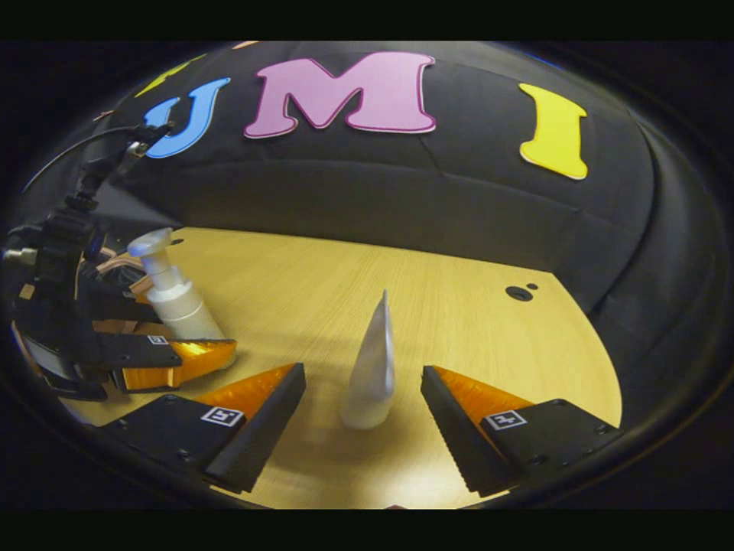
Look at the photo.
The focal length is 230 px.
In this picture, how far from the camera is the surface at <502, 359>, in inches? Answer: Approx. 8.6 in.
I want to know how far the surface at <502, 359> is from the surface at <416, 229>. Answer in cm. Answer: Approx. 35.4 cm.
